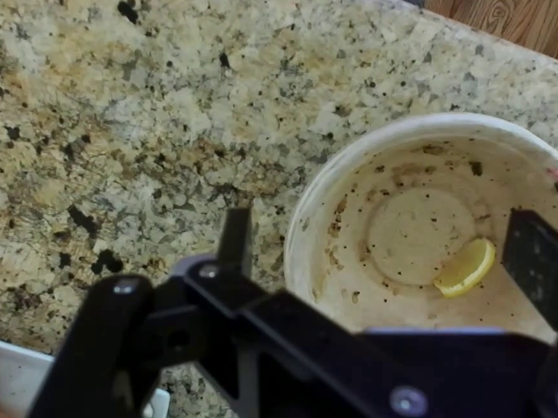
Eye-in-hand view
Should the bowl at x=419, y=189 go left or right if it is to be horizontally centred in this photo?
left
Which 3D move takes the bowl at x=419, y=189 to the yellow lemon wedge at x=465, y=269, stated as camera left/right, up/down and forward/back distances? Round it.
right 4 centimeters, down 6 centimeters and forward 0 centimeters
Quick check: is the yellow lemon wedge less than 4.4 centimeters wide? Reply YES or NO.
YES
